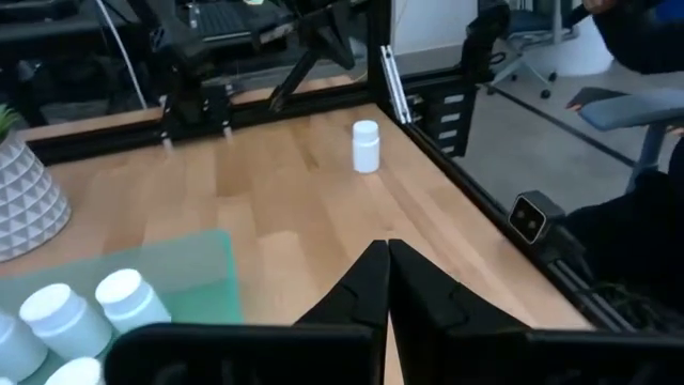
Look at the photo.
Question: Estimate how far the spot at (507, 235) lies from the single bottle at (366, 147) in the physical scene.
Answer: The single bottle at (366, 147) and the spot at (507, 235) sit about 0.219 m from each other.

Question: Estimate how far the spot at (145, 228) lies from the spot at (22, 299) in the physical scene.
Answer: The spot at (22, 299) and the spot at (145, 228) sit about 0.153 m from each other.

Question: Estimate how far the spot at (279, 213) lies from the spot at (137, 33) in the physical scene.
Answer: The spot at (137, 33) and the spot at (279, 213) sit about 0.676 m from each other.

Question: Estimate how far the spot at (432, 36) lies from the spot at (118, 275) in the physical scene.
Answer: The spot at (118, 275) and the spot at (432, 36) sit about 3.503 m from each other.

